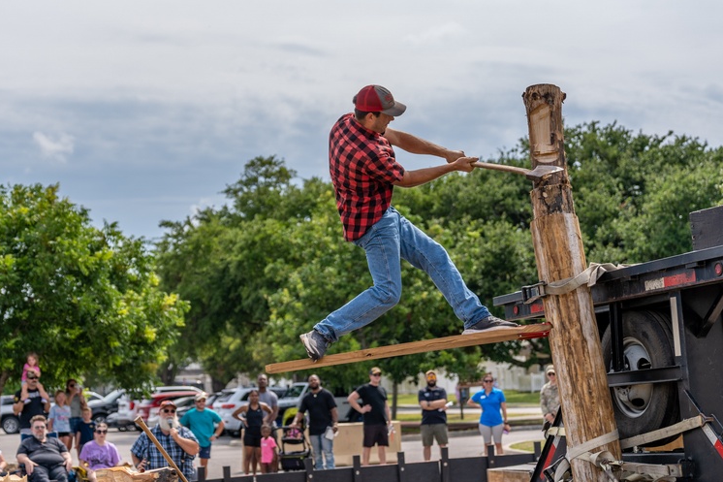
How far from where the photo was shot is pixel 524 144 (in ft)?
146

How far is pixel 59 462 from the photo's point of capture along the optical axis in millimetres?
12529

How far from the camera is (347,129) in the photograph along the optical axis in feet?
21.9

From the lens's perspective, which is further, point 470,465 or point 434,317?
point 434,317

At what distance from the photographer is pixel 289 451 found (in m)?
17.8

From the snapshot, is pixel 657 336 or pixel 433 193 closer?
pixel 657 336

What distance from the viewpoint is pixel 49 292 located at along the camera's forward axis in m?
19.0

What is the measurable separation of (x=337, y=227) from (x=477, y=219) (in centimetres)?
635

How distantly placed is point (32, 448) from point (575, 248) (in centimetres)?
803

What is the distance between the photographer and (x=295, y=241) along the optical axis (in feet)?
116

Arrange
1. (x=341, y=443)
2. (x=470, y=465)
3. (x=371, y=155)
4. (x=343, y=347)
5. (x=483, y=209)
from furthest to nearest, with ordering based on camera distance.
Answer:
(x=483, y=209) > (x=343, y=347) > (x=341, y=443) > (x=470, y=465) > (x=371, y=155)

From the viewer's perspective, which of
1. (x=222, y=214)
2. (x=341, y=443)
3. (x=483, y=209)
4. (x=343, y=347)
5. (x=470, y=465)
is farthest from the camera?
(x=222, y=214)

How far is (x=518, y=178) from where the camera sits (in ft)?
135

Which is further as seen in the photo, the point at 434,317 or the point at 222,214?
the point at 222,214

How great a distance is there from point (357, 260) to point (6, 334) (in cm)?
1485

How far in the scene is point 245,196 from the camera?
56.9m

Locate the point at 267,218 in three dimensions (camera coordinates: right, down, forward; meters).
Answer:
(-4.36, -1.04, 49.40)

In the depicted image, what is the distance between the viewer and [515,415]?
41748mm

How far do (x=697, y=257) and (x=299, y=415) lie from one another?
39.8 ft

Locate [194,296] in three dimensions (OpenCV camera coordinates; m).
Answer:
(-7.48, 2.47, 47.29)

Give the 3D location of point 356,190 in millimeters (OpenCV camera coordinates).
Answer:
(-34, -318, 6709)

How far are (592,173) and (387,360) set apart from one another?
1362cm

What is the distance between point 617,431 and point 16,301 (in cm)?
1425
